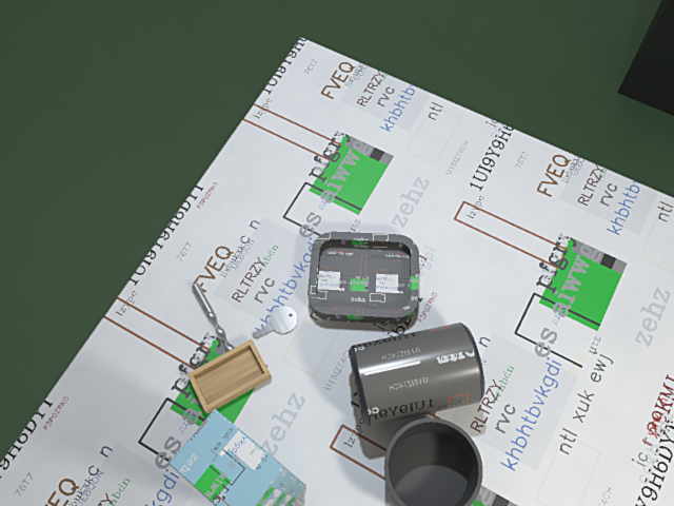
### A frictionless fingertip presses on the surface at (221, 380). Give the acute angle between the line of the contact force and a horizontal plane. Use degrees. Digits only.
90

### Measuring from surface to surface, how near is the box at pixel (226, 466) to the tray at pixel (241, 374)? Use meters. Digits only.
0.046

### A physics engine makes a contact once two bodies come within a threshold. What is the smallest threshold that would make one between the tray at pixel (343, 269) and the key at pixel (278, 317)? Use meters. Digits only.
0.016

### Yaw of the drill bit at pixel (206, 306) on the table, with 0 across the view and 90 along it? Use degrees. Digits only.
59

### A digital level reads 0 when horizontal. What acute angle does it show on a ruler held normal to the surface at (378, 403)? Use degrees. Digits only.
50

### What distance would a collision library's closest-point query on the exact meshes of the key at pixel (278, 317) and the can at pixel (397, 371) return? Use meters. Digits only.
0.069

